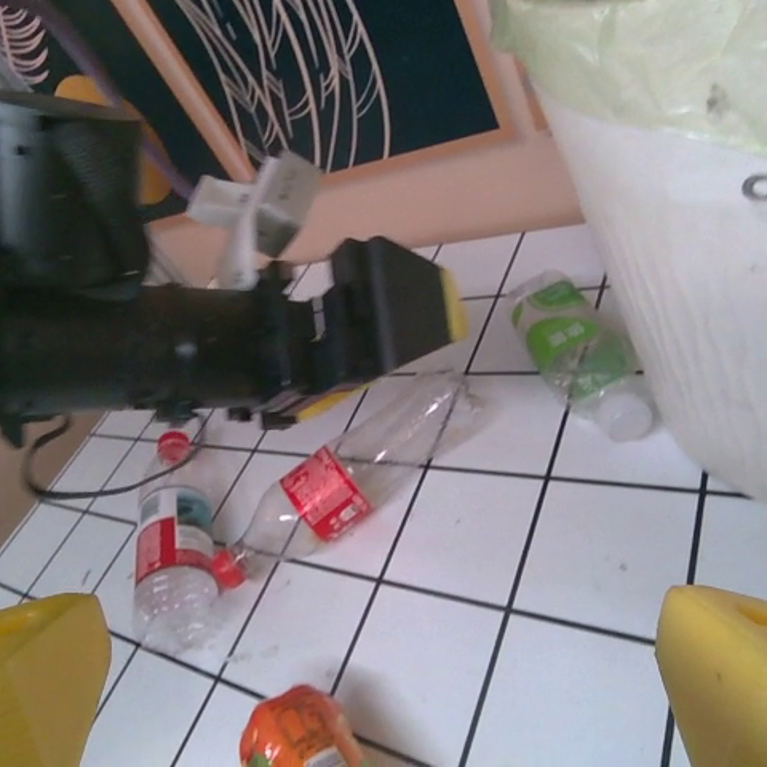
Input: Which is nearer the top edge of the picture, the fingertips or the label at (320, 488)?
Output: The label at (320, 488).
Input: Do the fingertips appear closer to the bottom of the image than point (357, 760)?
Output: No.
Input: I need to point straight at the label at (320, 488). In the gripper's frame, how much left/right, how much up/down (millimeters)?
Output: Left: 38 mm and down: 200 mm.
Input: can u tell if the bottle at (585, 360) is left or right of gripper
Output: Right.
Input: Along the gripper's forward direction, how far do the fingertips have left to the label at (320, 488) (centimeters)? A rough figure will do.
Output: ~32 cm.
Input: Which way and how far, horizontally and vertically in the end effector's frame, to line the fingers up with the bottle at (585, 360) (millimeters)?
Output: Right: 151 mm and down: 107 mm.
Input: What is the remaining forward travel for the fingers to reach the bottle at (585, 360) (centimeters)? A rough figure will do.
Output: ~34 cm.
